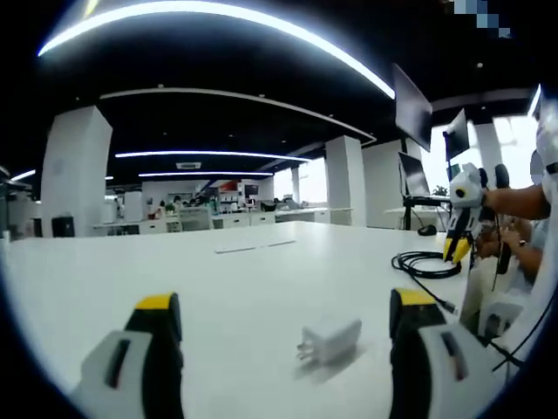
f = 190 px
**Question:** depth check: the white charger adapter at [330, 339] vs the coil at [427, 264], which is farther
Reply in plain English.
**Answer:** Of the white charger adapter at [330, 339] and the coil at [427, 264], the camera is farther from the coil.

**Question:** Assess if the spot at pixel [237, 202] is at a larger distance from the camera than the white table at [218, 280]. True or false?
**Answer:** True

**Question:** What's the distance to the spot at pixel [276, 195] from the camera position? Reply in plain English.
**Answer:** Relative to the camera, the spot at pixel [276, 195] sits at a depth of 617.2 centimetres.

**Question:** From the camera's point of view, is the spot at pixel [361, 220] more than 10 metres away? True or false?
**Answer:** False

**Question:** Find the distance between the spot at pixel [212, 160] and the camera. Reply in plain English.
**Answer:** In camera coordinates, the spot at pixel [212, 160] has a depth of 547.5 centimetres.

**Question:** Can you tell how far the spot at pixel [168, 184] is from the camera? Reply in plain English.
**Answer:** Measured from the camera, the spot at pixel [168, 184] is 557.9 centimetres away.

